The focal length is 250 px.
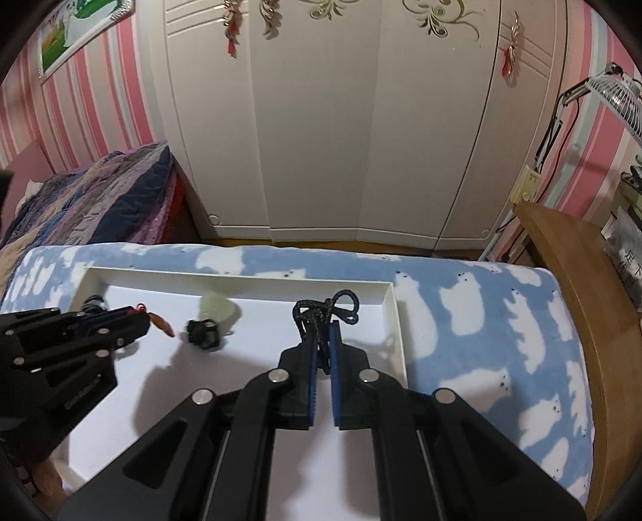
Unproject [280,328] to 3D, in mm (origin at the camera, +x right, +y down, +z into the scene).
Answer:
(-35, 55, 201)

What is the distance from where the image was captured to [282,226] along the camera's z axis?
1122mm

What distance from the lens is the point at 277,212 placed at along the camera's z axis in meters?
1.06

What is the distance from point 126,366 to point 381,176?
0.96 meters

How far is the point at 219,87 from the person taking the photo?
637mm

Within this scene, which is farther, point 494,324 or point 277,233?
point 277,233

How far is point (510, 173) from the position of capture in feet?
2.58

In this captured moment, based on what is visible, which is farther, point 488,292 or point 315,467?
point 488,292

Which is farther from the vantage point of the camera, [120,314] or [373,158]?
[373,158]

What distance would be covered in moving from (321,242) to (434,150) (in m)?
0.67

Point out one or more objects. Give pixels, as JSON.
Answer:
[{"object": "black cord", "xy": [321, 316]}]

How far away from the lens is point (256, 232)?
1.15 m

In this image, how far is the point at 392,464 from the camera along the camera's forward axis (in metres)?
0.04

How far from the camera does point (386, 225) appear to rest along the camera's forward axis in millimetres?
1088

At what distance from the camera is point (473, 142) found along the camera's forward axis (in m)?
0.72

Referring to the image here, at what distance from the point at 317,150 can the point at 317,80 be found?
10.58 inches

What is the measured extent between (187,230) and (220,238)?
190 millimetres

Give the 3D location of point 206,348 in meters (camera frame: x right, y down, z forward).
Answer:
(-0.096, 0.071, 0.181)
